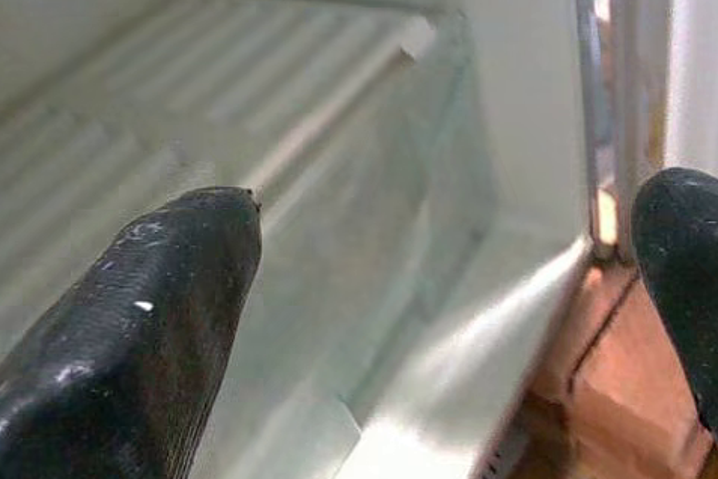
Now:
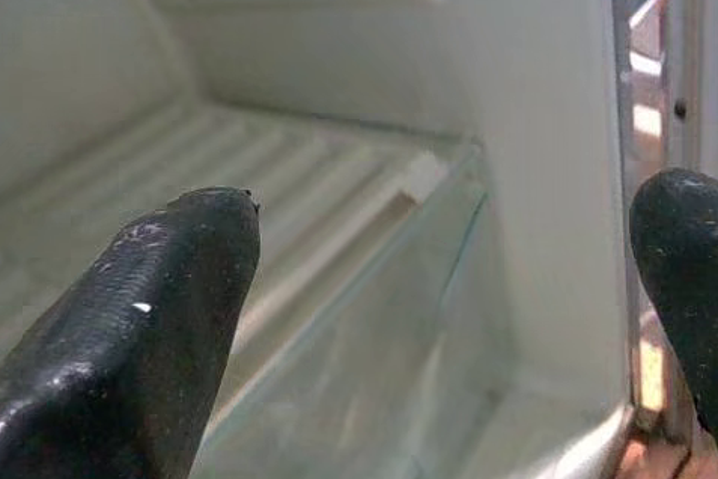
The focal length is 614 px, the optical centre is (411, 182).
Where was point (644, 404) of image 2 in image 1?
[602, 237]
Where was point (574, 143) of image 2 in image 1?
[539, 13]
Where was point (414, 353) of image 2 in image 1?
[411, 191]
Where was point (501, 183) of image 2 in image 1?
[481, 50]
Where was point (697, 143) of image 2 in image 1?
[635, 8]
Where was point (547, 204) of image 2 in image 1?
[518, 67]
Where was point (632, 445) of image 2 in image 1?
[592, 271]
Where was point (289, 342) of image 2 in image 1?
[318, 169]
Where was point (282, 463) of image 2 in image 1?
[315, 265]
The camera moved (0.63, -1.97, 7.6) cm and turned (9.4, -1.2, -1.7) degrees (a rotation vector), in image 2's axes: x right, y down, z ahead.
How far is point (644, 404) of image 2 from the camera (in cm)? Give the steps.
In image 1: (602, 237)
Lens distortion: small
With the camera's turn undone = (602, 237) rotated by (-9.4, 1.2, 1.7) degrees = (619, 348)
Parallax in y = 348 − 404 = -56 px
Pixels from centre = 348 − 182 = 166 px
Depth = (focal length × move down − pixels from centre × move ahead) / parallax = (614 × (-1.97) − 166 × 7.6) / (-56) = (-1209.58 − 1261.6) / (-56) = -2471.18 / (-56) = 44.1 cm
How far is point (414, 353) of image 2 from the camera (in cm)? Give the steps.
In image 1: (411, 191)
Lens distortion: small
With the camera's turn undone = (411, 191) rotated by (-9.4, 1.2, 1.7) degrees = (422, 293)
Parallax in y = 293 − 353 = -60 px
Pixels from centre = 293 − 182 = 111 px
Depth = (focal length × move down − pixels from centre × move ahead) / parallax = (614 × (-1.97) − 111 × 7.6) / (-60) = (-1209.58 − 843.6) / (-60) = -2053.18 / (-60) = 34.2 cm
